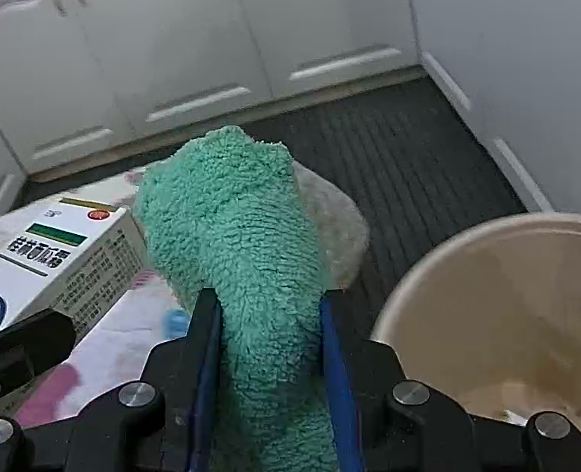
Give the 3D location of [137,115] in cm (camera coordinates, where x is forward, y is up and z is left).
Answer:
(139.1, 37.6, 48.2)

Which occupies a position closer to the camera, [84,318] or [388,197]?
[84,318]

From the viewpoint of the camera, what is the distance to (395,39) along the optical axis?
1289mm

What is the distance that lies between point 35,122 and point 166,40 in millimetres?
545

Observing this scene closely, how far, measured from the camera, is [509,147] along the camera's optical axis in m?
0.875

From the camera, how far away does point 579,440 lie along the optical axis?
65mm

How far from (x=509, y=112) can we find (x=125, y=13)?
3.359 ft

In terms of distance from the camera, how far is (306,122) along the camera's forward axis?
1.368 metres

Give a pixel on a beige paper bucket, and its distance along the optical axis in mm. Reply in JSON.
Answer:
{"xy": [563, 346], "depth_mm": 423}

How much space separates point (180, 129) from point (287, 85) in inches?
14.47

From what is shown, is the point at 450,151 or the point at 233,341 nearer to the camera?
the point at 233,341

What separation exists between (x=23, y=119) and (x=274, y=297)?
5.125ft

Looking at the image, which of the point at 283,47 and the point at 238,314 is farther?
the point at 283,47

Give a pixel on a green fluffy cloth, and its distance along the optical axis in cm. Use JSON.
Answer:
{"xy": [258, 278], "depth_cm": 11.4}

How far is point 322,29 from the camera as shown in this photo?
125.0cm

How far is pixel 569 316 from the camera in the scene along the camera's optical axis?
393 mm

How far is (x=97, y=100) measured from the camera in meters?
1.333

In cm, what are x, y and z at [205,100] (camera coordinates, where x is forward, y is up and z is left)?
(137.6, 41.1, 25.8)

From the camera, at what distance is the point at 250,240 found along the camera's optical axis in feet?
0.391
